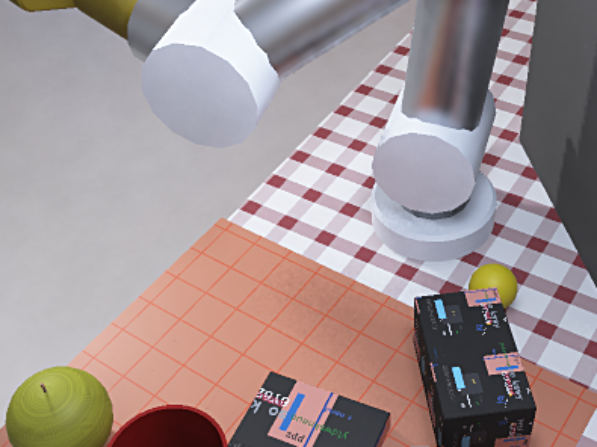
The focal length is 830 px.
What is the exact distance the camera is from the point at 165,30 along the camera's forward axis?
24.49 inches

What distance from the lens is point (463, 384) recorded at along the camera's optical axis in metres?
0.62

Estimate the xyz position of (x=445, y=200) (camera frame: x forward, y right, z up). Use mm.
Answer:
(741, 130, 21)

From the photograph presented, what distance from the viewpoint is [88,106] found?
83.24 inches

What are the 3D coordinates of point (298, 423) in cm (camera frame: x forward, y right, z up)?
(65.7, 0.0, -15.9)

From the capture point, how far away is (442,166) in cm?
71.5

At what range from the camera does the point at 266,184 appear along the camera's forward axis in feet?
2.93

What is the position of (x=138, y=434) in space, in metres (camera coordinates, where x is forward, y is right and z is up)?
(0.597, -0.115, -0.152)

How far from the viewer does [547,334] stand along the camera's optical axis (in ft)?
2.37

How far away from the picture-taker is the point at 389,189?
0.76 metres

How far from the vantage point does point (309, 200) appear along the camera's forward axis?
0.87 m

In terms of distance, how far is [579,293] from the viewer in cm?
75.1
